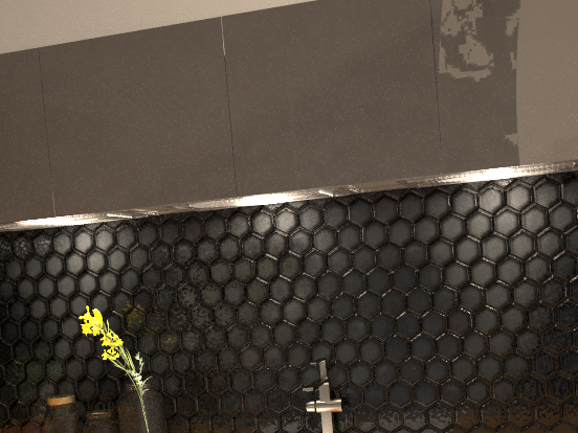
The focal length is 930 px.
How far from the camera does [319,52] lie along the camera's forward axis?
2.71m

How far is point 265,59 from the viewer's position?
2.75 metres

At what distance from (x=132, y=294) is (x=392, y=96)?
1.17 metres

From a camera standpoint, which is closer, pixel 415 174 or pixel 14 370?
pixel 415 174

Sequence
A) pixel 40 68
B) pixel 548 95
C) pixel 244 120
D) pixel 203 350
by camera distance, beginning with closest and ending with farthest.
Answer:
pixel 548 95
pixel 244 120
pixel 40 68
pixel 203 350

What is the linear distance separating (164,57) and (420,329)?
1.15m

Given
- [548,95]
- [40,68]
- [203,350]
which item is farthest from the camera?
[203,350]

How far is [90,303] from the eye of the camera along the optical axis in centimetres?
325

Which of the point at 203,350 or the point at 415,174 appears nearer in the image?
the point at 415,174

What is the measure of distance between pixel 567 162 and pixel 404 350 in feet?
2.60

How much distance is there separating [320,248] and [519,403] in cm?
80

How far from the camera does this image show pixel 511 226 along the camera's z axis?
2.89 m

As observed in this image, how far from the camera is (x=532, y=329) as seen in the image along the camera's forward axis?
2857 millimetres

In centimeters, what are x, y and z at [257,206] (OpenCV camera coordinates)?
(-11, -3, 310)

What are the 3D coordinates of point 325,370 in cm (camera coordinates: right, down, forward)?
(12, 50, 296)

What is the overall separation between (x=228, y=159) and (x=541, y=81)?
0.90 m

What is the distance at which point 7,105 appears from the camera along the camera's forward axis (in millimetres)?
2970

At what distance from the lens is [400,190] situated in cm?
298

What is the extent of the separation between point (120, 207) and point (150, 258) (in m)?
0.38

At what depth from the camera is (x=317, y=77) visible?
8.89 ft

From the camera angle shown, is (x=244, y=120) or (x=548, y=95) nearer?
(x=548, y=95)

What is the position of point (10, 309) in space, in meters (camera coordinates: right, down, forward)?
(-1.01, 0.33, 3.33)

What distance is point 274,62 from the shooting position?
2.75 meters
